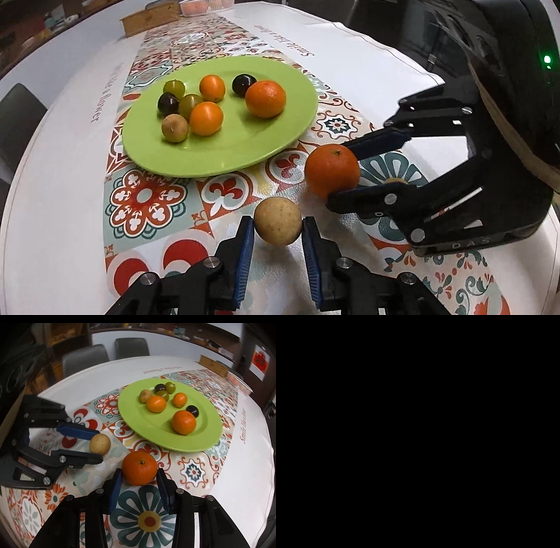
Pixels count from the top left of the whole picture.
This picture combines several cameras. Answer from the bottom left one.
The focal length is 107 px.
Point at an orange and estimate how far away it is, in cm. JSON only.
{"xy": [139, 468], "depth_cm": 10.2}
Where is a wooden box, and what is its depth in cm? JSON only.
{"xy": [214, 365], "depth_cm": 52.6}
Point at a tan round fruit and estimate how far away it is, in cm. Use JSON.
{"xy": [100, 444], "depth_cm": 11.7}
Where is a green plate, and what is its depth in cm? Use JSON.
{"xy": [212, 427], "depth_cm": 17.0}
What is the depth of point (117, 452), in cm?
15.2
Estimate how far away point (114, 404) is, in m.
0.211
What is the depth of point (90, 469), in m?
0.135
